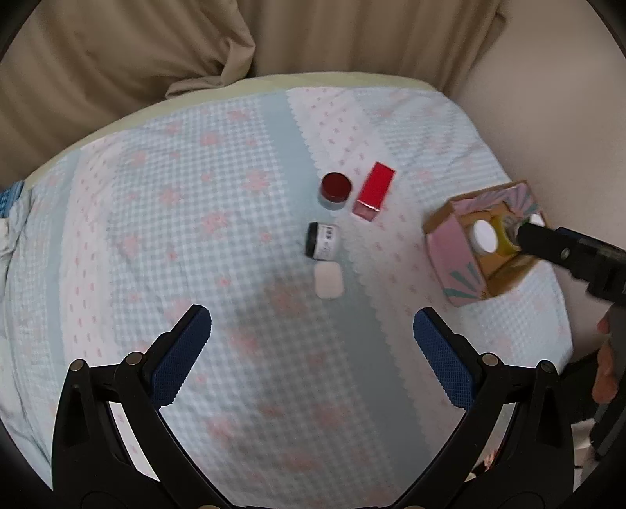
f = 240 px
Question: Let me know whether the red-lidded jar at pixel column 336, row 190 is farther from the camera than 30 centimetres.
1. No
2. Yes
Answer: 2

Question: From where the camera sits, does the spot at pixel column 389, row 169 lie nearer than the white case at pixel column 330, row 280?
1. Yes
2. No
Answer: 2

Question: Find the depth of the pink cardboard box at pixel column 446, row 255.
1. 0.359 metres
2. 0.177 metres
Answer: 1

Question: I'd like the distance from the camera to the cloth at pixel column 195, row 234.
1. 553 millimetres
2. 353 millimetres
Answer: 2

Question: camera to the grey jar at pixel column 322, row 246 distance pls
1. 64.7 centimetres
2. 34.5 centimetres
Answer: 2

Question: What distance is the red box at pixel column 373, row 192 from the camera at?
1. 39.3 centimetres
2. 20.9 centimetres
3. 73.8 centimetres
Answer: 1

